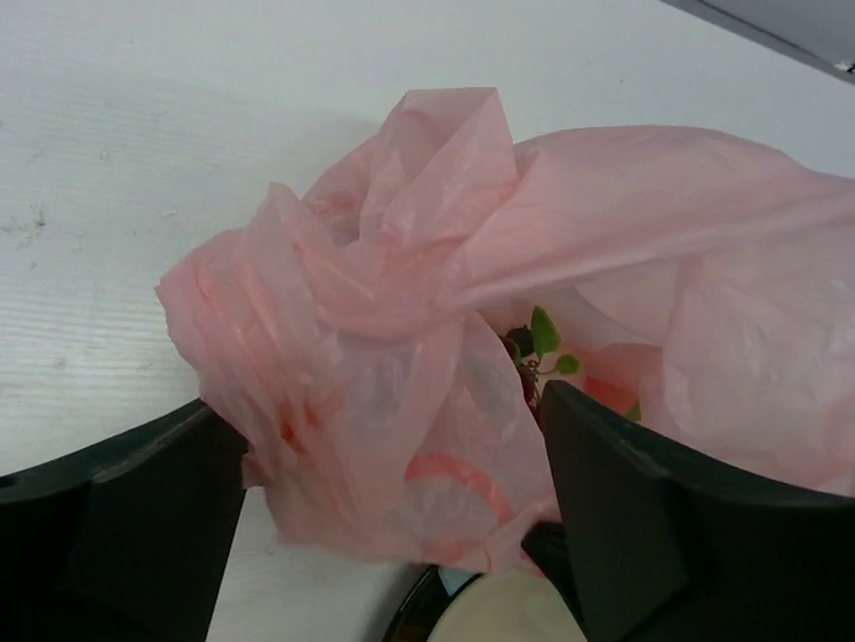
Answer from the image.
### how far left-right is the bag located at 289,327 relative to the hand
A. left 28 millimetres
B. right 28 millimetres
A

